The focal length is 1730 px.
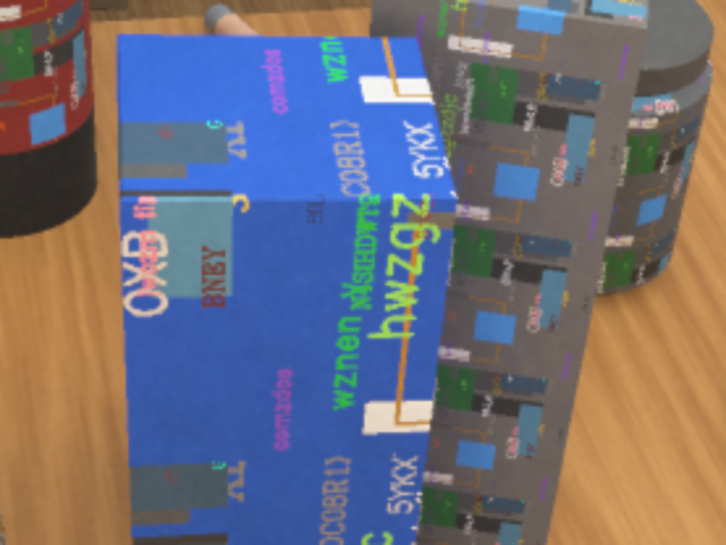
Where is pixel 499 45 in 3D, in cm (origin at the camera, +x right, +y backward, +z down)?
(3.5, -43.9, -5.7)

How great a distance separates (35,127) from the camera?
66.6 cm

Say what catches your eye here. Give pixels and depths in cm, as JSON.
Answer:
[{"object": "box", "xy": [525, 171], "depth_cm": 46.1}]

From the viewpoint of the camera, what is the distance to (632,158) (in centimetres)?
63.9

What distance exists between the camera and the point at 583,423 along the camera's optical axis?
0.63m

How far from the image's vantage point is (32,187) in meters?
0.68

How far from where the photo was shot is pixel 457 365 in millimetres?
508

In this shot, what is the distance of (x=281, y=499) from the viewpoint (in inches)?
16.94

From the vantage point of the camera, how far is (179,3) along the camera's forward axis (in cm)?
262.5

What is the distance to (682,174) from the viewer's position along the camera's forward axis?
2.170ft
